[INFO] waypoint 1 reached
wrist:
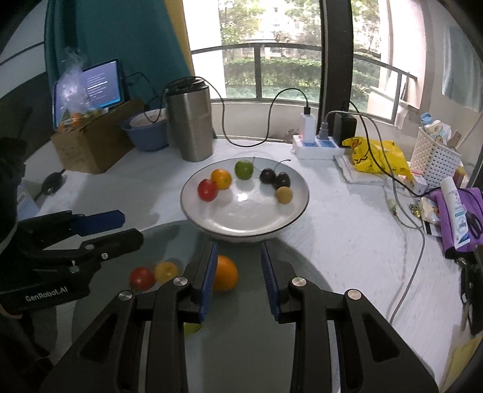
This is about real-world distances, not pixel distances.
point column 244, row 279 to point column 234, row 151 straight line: 12 inches.
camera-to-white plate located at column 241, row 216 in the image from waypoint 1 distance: 10 inches.
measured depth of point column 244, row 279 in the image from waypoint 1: 7 inches.
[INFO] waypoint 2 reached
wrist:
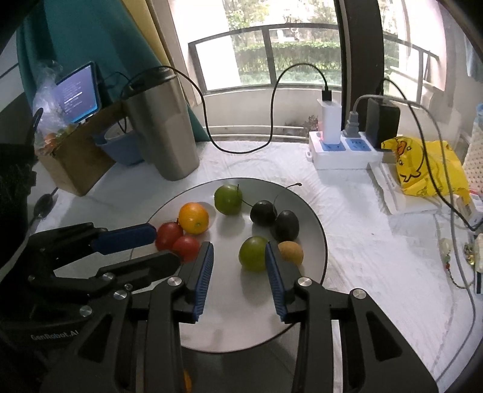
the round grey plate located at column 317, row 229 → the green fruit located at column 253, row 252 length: 2 inches.
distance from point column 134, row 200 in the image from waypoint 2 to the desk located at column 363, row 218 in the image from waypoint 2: 13 inches.
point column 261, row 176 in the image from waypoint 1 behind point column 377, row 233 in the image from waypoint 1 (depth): 3 inches.
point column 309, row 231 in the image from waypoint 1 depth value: 9 inches.
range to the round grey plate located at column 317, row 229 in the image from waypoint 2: 6 inches.
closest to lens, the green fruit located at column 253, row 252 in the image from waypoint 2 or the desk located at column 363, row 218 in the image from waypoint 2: The green fruit.
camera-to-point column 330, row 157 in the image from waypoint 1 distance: 14 inches.
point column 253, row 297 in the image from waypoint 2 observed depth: 5 inches.
